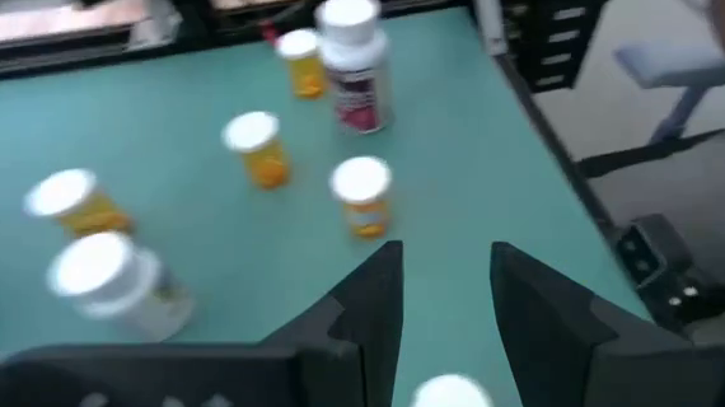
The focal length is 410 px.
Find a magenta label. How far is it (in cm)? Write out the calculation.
Location: (354, 83)
Edges: (334, 103), (376, 97)
Apparent span = sqrt((376 - 334)^2 + (103 - 97)^2) = 42 px
True span ≈ 4.1 cm
Depth = focal length * true span / apparent span = 410 * 4.1 / 42 = 40.0 cm
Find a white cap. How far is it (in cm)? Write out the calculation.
Location: (249, 131)
Edges: (223, 132), (276, 132)
Apparent span = 276 - 223 = 53 px
True span ≈ 4.7 cm
Depth = focal length * true span / apparent span = 410 * 4.7 / 53 = 36.4 cm
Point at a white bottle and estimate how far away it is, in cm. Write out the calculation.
Location: (354, 38)
Edges: (324, 66), (386, 61)
Apparent span = sqrt((386 - 324)^2 + (66 - 61)^2) = 62 px
True span ≈ 5.7 cm
Depth = focal length * true span / apparent span = 410 * 5.7 / 62 = 37.7 cm
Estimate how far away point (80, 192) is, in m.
0.318
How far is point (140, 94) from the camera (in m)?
0.478
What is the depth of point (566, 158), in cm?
41.3
